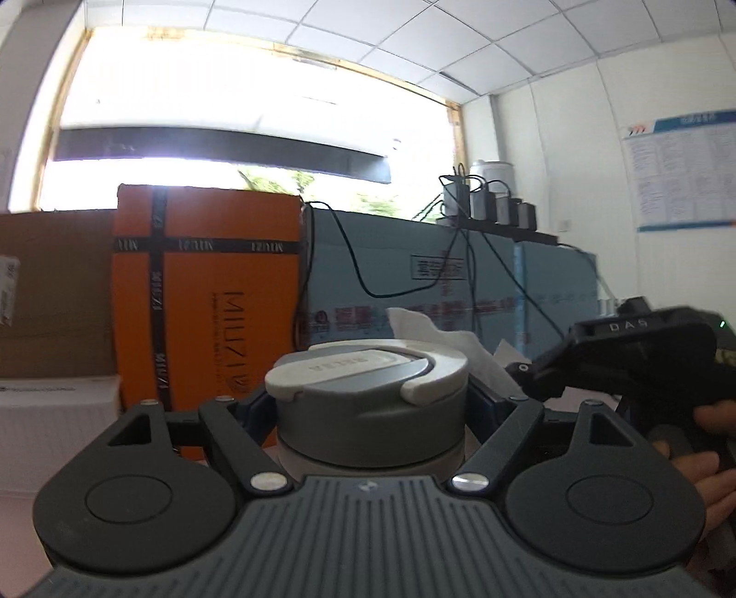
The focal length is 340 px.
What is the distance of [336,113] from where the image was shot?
10.023ft

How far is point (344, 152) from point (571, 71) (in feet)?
8.432

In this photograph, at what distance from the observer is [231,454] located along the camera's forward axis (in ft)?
0.224

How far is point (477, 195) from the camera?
0.638 meters

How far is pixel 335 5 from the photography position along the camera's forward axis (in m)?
1.516

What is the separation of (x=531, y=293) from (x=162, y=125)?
3583 mm

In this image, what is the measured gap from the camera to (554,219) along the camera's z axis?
2260mm

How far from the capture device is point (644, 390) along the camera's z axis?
125mm

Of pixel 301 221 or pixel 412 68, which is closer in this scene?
pixel 301 221

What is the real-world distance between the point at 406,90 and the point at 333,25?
1.071 meters

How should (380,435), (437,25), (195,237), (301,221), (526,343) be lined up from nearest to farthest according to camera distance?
(380,435) < (195,237) < (301,221) < (526,343) < (437,25)

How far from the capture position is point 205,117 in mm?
2792

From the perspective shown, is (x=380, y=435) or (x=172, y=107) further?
(x=172, y=107)

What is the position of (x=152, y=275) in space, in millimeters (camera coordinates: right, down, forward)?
(-197, -22, 270)

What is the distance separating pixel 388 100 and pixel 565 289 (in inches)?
108.08

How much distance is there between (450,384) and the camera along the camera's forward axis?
0.109 m

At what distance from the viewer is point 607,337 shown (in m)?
0.126

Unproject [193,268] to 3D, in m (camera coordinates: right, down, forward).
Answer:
(-0.165, -0.030, 0.295)

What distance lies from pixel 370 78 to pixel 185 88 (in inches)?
63.19

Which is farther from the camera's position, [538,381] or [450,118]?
[450,118]

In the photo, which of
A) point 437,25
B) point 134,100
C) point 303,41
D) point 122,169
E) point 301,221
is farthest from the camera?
point 122,169

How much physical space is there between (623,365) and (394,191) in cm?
393.4

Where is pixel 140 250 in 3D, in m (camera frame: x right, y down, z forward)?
(-0.207, -0.045, 0.259)
